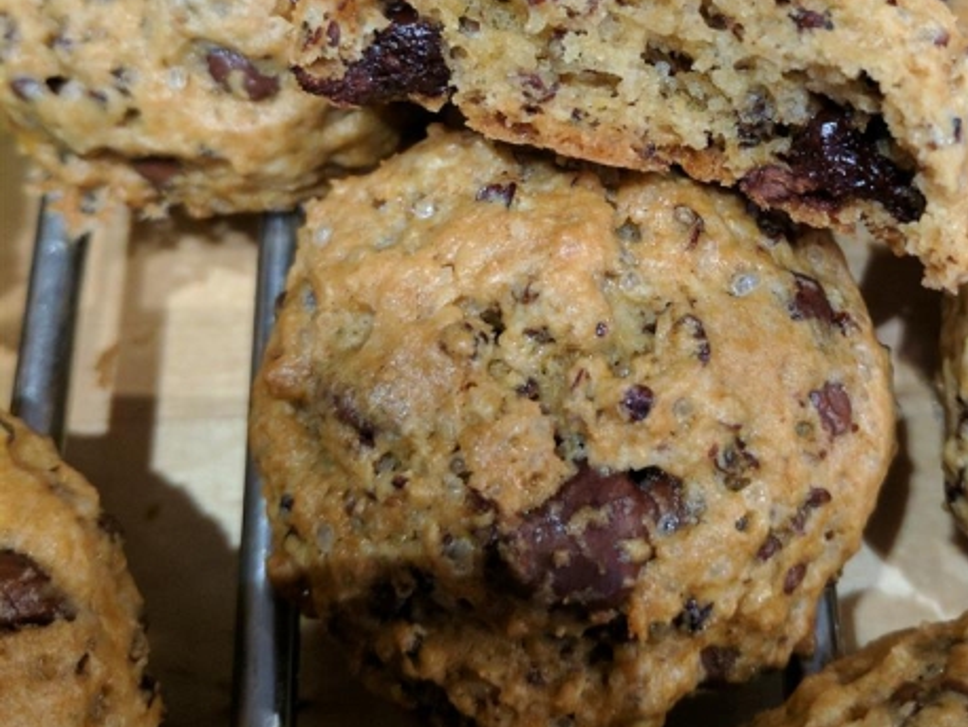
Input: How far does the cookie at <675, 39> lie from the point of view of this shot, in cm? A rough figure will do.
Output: 16
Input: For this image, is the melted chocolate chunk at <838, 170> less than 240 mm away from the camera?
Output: yes
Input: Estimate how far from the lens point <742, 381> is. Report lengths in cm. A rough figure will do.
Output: 17
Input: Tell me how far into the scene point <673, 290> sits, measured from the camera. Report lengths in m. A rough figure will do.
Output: 0.17
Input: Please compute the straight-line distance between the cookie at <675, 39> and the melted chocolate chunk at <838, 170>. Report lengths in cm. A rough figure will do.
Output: 2
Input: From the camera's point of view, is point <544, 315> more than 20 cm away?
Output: no
